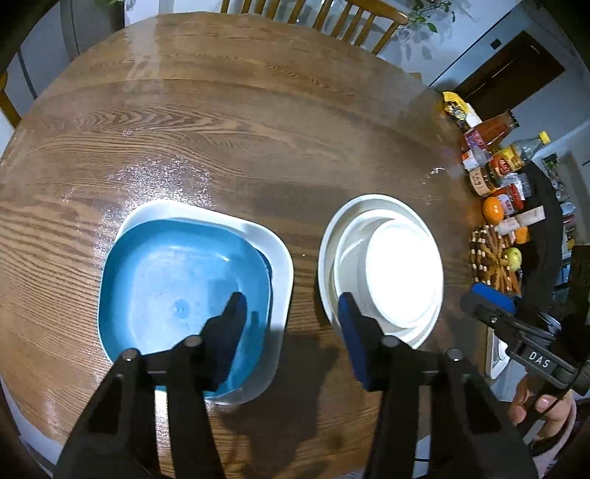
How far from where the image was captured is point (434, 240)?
285 millimetres

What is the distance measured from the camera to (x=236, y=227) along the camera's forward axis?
17.6cm

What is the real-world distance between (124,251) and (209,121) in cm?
16.9

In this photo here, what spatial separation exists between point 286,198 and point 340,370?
18.0cm

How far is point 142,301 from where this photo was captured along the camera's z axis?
14.3 centimetres

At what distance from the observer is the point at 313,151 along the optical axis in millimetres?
251

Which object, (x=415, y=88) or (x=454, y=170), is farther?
(x=415, y=88)

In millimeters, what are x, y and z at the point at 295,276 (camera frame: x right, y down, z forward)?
(-1, 32, 204)

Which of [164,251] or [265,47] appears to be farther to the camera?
[265,47]

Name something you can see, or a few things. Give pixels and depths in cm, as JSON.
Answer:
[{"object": "table", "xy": [257, 129], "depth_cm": 23.5}]

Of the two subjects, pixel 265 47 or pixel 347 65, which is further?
pixel 347 65

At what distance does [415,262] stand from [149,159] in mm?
268

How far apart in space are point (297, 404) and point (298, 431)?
3.4cm

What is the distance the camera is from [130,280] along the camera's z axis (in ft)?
0.460

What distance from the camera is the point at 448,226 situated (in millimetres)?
308

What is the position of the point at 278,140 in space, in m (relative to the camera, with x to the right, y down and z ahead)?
(-0.021, -0.114, 0.239)

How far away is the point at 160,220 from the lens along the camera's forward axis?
0.475ft

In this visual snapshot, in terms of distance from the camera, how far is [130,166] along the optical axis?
0.578ft
